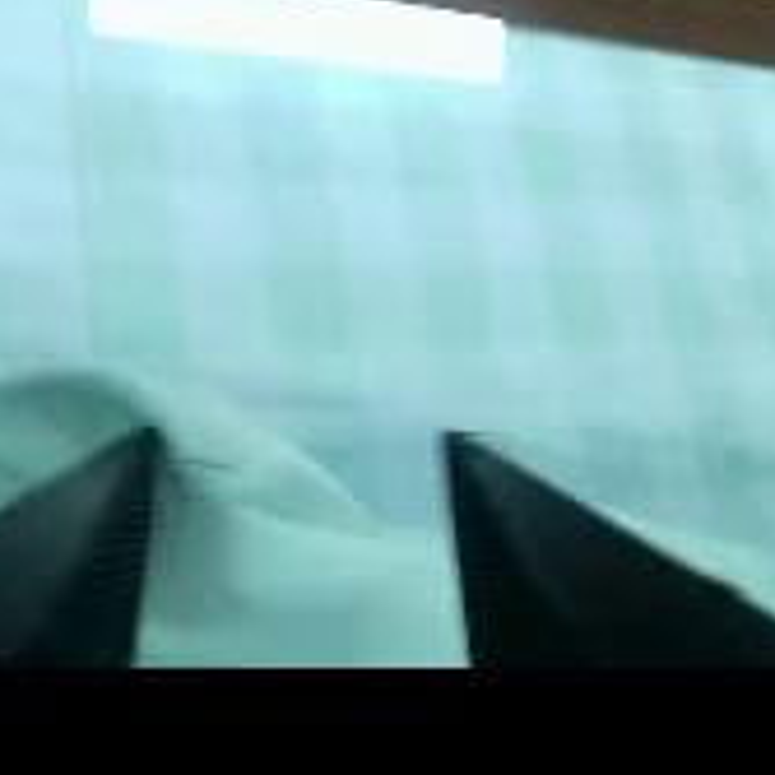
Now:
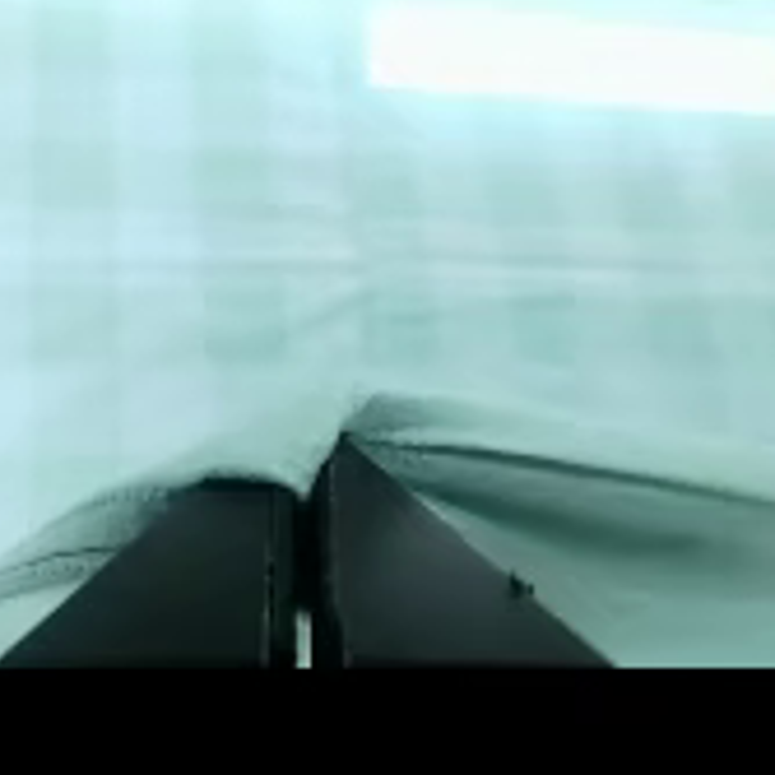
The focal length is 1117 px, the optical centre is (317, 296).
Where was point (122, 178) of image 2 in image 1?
out of view
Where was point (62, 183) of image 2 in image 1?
out of view
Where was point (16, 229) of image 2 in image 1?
out of view
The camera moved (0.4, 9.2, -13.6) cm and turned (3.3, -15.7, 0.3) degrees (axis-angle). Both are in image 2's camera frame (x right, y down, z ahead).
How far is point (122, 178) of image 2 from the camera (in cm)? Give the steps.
Match in image 1: out of view, so can't triangulate
Depth ≈ 52.5 cm
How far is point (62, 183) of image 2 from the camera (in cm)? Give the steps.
Match in image 1: out of view, so can't triangulate
Depth ≈ 51.6 cm
